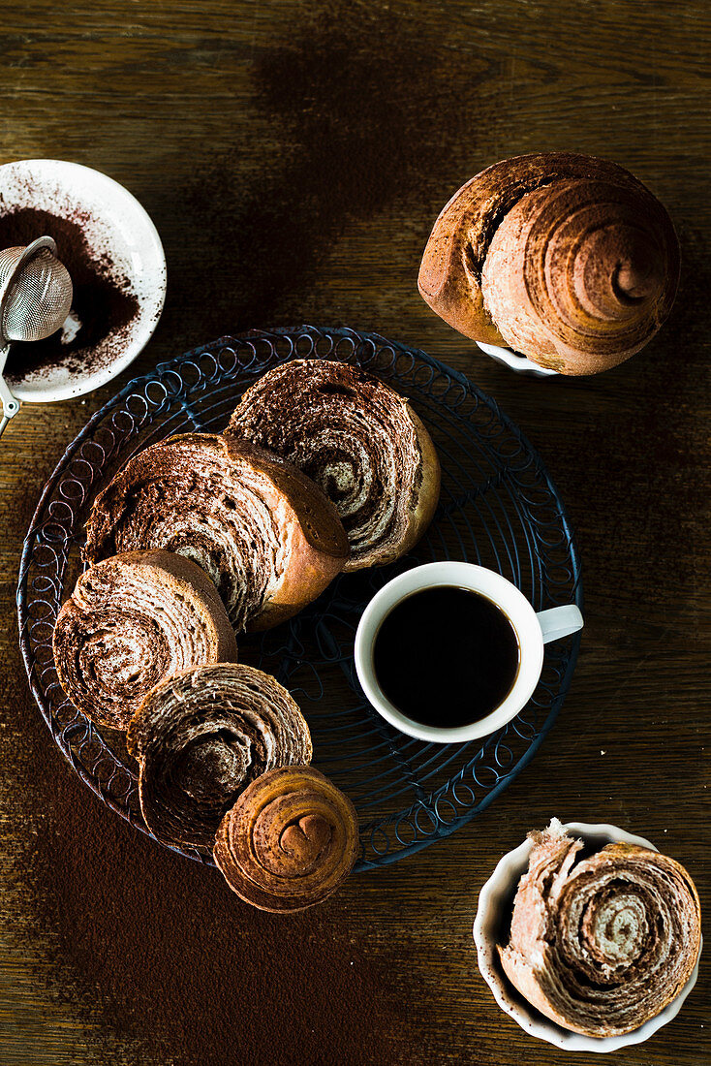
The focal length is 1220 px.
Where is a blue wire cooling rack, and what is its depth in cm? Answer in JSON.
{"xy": [324, 633], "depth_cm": 57.2}
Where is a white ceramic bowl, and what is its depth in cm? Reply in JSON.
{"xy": [495, 930], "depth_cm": 50.4}
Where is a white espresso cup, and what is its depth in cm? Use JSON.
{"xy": [505, 601], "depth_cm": 52.5}
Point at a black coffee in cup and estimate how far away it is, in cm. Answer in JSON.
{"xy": [446, 656], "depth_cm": 54.0}
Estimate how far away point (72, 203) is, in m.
0.594
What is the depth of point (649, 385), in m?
0.600
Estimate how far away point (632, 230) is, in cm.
46.9
